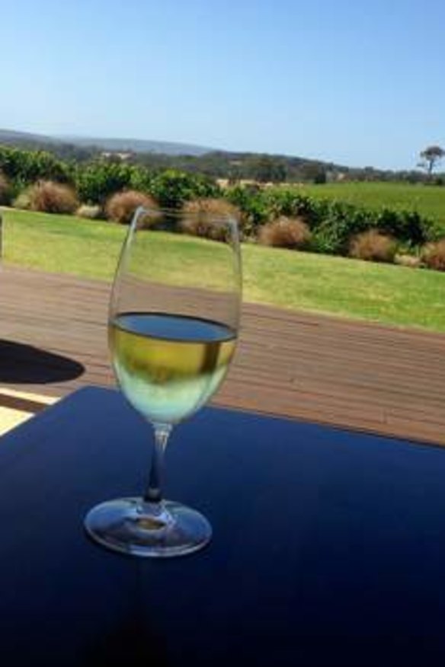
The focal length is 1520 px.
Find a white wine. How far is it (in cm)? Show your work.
Position in the image: (168, 362)
Endpoints: (112, 356), (228, 367)
Size in pixels = √((228 - 112)² + (367 - 356)²) = 117 px
Real size ≈ 6.9 cm
Distance = focal length × real size / size in pixels = 1520 × 6.9 / 117 = 89.6 cm
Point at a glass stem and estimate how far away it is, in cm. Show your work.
Position in the image: (158, 464)
Endpoints: (152, 503), (163, 424)
Size in pixels = √((163 - 152)² + (503 - 424)²) = 80 px
Real size ≈ 5.0 cm
Distance = focal length × real size / size in pixels = 1520 × 5.0 / 80 = 95.0 cm
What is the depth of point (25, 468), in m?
1.030
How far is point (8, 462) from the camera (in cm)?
103.8
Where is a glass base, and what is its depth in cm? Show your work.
Position in the image: (147, 527)
Endpoints: (84, 522), (211, 533)
Size in pixels = √((211 - 84)² + (533 - 522)²) = 127 px
Real size ≈ 8.0 cm
Distance = focal length × real size / size in pixels = 1520 × 8.0 / 127 = 95.7 cm
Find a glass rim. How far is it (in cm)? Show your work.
Position in the image: (186, 214)
Endpoints: (135, 210), (238, 220)
Size in pixels = √((238 - 135)² + (220 - 210)²) = 103 px
Real size ≈ 6.4 cm
Distance = focal length × real size / size in pixels = 1520 × 6.4 / 103 = 94.4 cm
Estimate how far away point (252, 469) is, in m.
1.107
